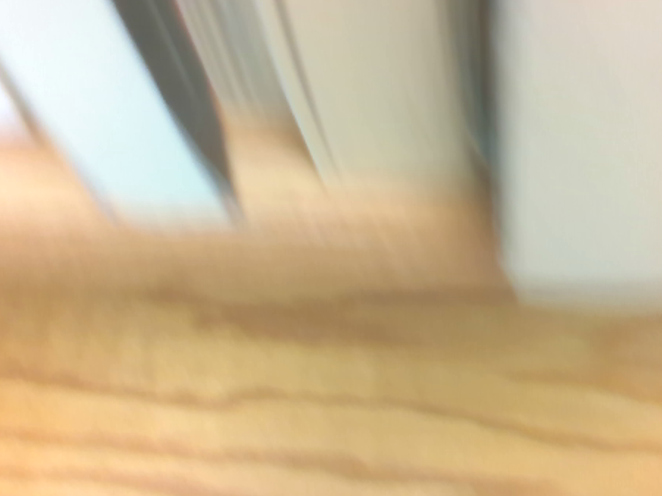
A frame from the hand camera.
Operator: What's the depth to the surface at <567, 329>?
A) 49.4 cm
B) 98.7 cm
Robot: A
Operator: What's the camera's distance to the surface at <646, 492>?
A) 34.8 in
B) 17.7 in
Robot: B
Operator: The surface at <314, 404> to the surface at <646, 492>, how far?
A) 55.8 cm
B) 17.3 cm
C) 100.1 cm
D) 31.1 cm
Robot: B
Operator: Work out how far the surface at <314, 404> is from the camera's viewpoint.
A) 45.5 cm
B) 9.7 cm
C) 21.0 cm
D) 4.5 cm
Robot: A
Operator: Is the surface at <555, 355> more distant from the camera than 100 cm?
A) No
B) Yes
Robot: A
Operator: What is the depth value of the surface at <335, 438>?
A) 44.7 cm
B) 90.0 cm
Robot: A
